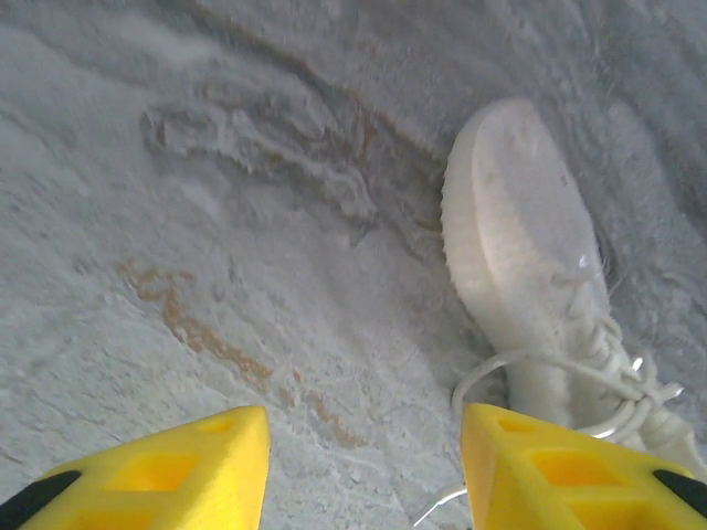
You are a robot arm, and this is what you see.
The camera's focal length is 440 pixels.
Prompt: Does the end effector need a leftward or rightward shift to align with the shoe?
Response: right

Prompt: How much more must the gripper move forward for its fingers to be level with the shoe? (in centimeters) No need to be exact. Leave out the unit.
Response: 11

